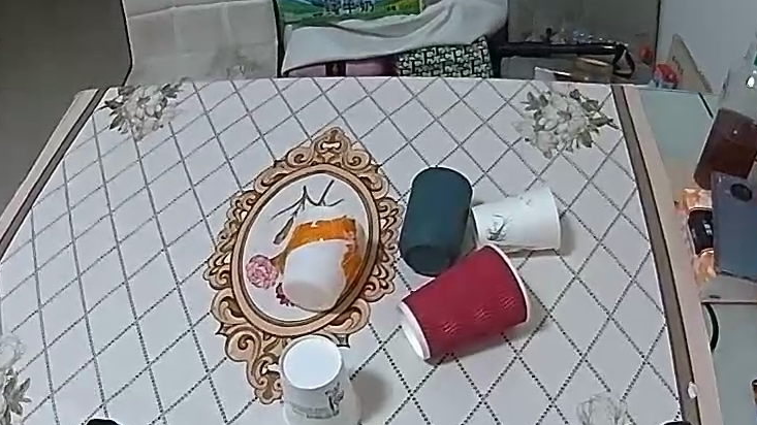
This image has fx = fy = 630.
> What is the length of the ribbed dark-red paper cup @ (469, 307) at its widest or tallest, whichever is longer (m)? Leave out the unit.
0.137
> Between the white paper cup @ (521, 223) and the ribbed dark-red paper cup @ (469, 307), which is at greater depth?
white paper cup
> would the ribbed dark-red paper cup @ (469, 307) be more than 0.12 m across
No.
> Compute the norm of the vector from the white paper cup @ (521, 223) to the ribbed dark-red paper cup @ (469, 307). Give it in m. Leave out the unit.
0.173
